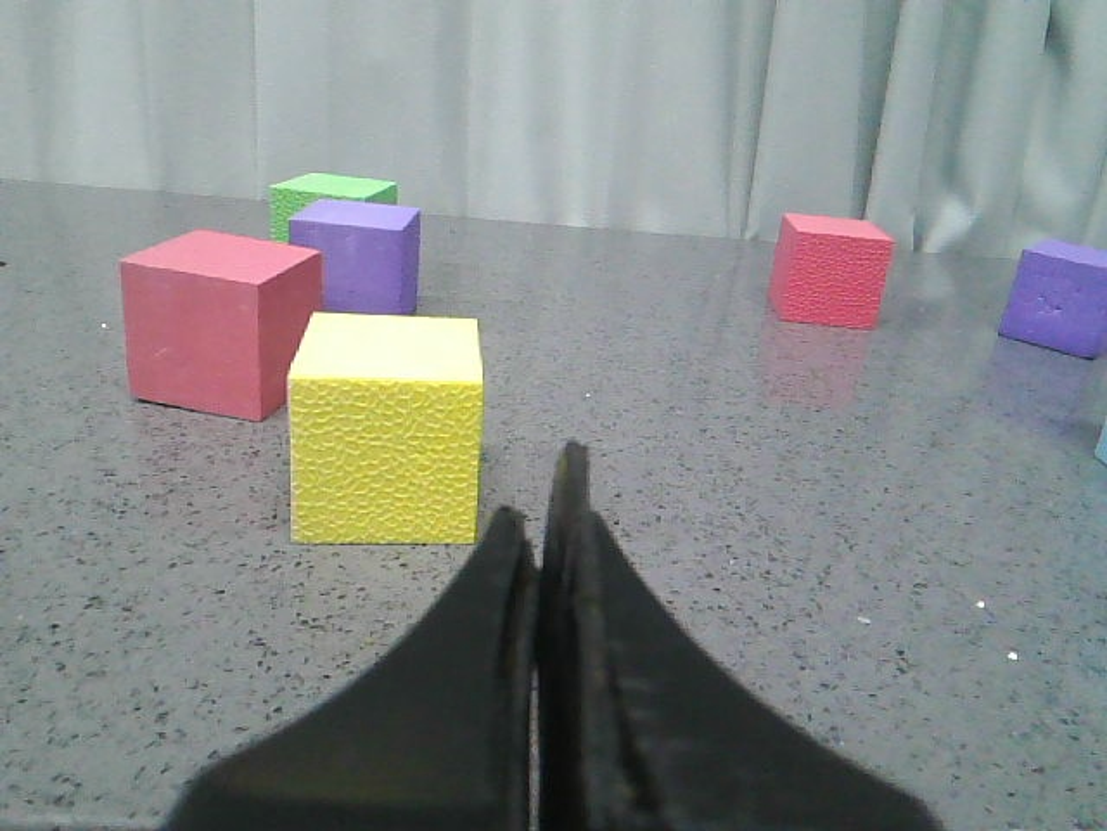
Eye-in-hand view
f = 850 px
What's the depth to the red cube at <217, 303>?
34.1 cm
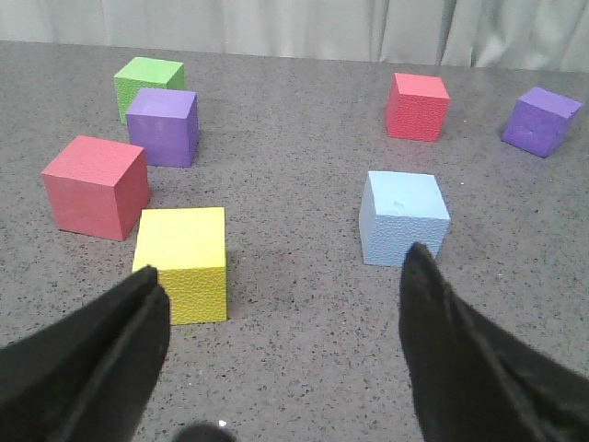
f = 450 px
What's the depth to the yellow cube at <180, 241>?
31.5 cm
